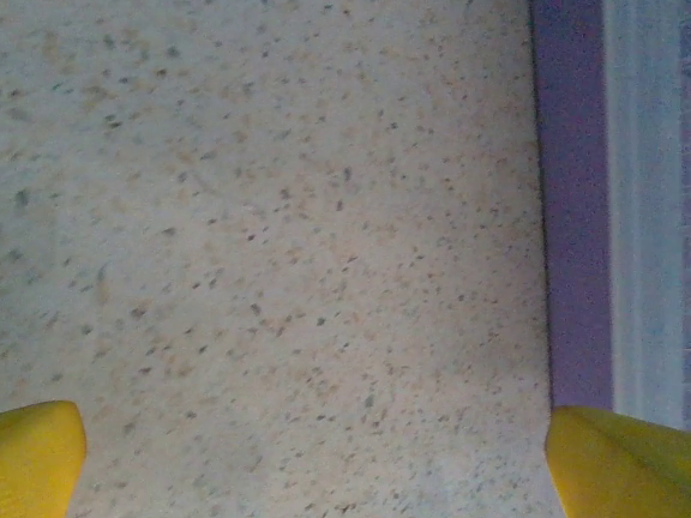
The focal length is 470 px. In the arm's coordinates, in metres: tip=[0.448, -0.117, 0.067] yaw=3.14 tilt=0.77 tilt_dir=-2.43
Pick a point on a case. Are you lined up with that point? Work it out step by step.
Case: at (577, 211)
Spot straight below the gripper: (207, 375)
Error right in the picture: about 0.168 m
Error up in the picture: about 0.055 m
Picture right, in the arm's axes = (cos(yaw), sin(yaw)) = (cos(3.14), sin(3.14)) = (-1.000, 0.002)
Picture up, in the arm's axes = (-sin(yaw), cos(yaw)) = (-0.002, -1.000)
Move = error right * picture right + error up * picture up = 0.168 * (-1.000, 0.002) + 0.055 * (-0.002, -1.000) = (-0.168, -0.055) m
Target = tip + move = (0.448, -0.117) + (-0.168, -0.055) = (0.280, -0.172) m
Distance to move = sqrt((-0.168)^2 + (-0.055)^2) = 0.177 m
Lined up (within 0.02 m)? 0.177 >= 0.02, so no
